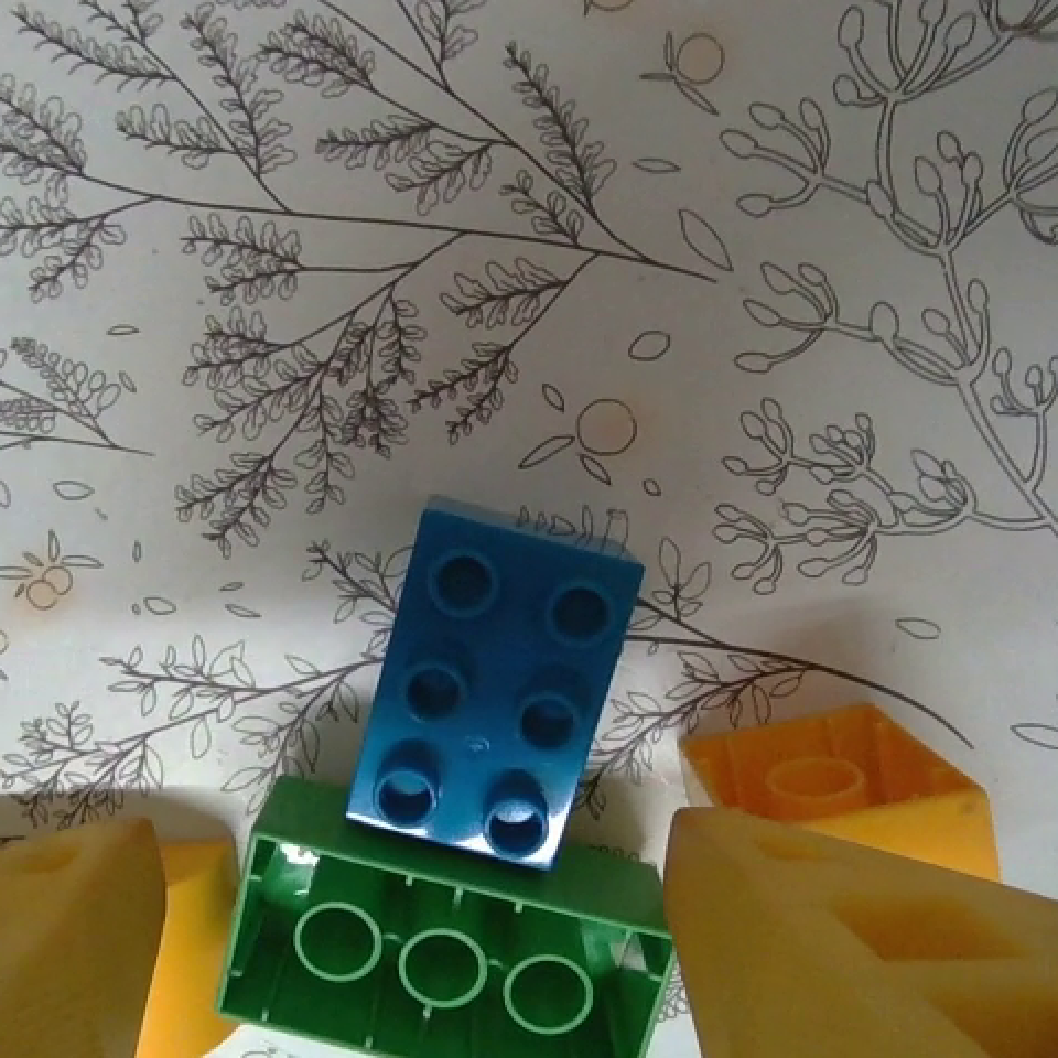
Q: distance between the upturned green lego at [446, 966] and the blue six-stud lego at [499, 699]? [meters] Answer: 0.043
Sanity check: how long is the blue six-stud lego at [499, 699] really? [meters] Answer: 0.048
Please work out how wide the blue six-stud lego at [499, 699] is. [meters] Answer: 0.031
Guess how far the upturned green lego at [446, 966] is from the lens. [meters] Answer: 0.129
